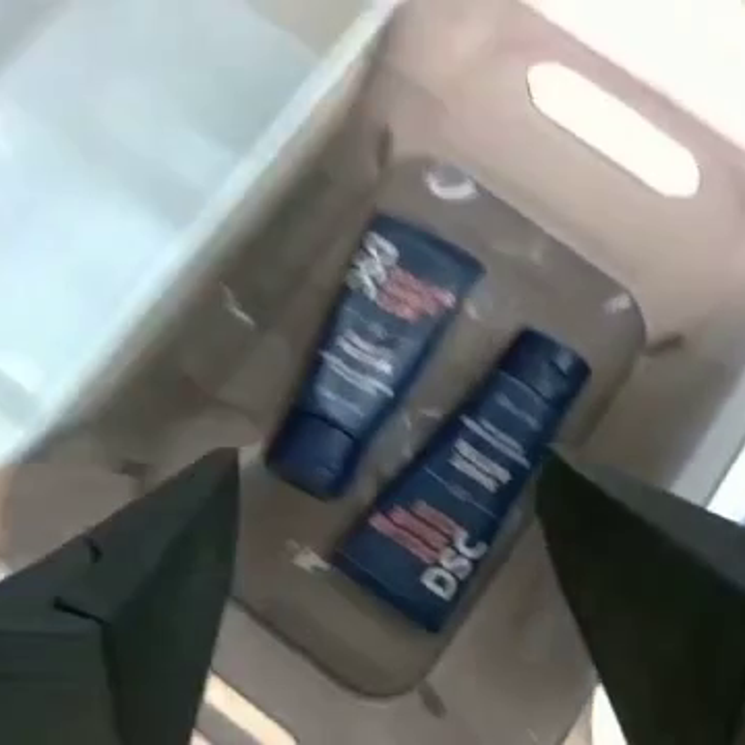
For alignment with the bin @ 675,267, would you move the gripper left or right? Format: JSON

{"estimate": "right"}

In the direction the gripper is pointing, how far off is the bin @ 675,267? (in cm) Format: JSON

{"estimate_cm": 12.8}

